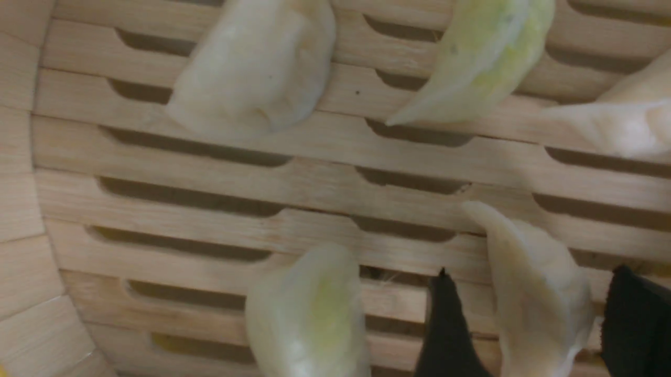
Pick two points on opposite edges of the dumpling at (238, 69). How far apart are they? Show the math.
True size ≈ 3.8 cm
Edge pixels: (184, 69), (329, 69)
Apparent size = 329 − 184 = 145 px
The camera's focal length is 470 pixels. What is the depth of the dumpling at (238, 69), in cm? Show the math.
Distance from the camera = focal length × true size / apparent size = 470 × 3.8 / 145 = 12.3 cm
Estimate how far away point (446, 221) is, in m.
0.13
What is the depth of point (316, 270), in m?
0.13
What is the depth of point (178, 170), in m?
0.13
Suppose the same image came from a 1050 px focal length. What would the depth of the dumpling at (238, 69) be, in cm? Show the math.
Distance from the camera = focal length × true size / apparent size = 1050 × 3.8 / 145 = 27.5 cm
